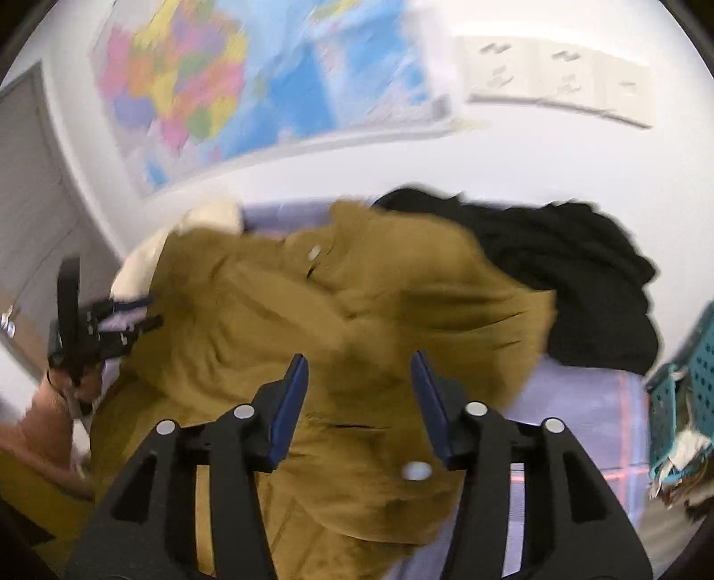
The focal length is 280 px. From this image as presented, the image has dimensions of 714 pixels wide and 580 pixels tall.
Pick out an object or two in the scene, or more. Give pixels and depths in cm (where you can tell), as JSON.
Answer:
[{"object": "bed", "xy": [589, 405]}, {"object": "black garment", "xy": [579, 276], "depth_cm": 19.5}, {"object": "jacket", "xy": [379, 312], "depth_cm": 22.6}]

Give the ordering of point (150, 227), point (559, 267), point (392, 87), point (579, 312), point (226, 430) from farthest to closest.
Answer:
point (150, 227), point (392, 87), point (559, 267), point (579, 312), point (226, 430)

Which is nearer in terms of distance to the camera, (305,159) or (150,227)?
(305,159)

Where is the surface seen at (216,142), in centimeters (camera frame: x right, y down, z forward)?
(-28.0, -28.0, 42.9)

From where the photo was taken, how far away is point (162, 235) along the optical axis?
0.41m

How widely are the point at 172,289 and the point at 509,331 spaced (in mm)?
379

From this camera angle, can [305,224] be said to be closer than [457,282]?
No

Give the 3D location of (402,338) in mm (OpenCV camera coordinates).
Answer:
(32, 38, 199)

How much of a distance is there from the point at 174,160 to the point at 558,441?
76.0 cm

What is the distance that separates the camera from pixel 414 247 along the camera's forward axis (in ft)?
0.78

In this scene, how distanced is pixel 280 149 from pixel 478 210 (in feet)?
1.05

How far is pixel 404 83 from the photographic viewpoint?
26.5 centimetres

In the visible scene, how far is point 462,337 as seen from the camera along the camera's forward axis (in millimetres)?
183

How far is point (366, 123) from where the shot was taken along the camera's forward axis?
1.063 ft

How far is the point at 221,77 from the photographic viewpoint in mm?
319

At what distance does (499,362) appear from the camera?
161 mm

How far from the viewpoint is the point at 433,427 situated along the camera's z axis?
0.08 m

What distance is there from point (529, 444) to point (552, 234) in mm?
267
